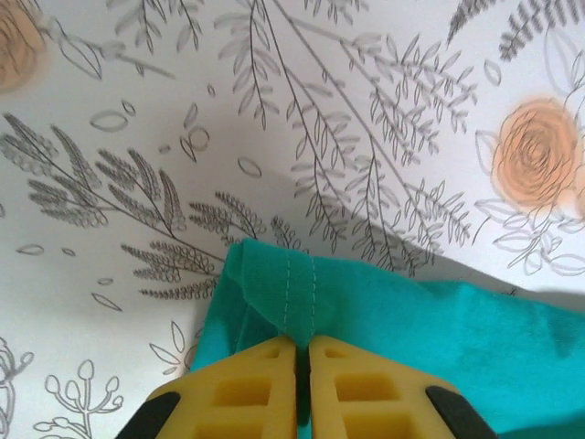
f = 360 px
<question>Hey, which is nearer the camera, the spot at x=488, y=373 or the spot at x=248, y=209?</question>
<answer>The spot at x=248, y=209.</answer>
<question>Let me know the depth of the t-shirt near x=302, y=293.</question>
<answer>It's roughly 102mm from the lens.</answer>
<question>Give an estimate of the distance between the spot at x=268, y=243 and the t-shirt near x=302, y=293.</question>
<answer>It comes to 19mm.</answer>
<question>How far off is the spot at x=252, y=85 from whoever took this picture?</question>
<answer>I'd say 103mm.</answer>
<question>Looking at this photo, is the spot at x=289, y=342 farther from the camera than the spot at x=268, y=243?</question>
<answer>no</answer>
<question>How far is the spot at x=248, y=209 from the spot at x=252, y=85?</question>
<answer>That's roughly 36mm.</answer>
